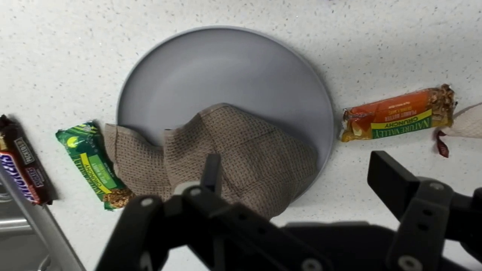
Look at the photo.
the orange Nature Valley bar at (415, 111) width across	0.043 m.
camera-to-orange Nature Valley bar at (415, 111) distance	0.309 m.
